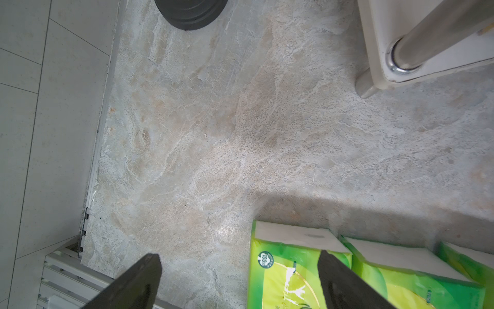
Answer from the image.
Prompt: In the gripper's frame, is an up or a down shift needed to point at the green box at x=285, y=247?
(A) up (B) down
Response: B

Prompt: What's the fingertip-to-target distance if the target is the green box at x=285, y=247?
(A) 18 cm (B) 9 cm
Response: B

